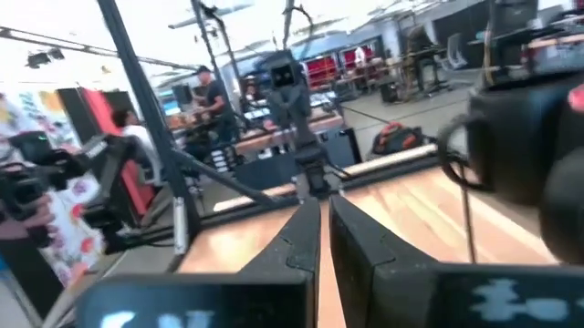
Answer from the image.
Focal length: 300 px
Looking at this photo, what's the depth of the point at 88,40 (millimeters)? 4007 mm.
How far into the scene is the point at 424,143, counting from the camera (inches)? 92.1 in.
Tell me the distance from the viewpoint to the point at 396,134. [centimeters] 233.2 cm.
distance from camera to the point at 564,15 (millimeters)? 3372 mm.
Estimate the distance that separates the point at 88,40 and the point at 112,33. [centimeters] 425.9 cm.
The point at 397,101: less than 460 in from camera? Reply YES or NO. YES.
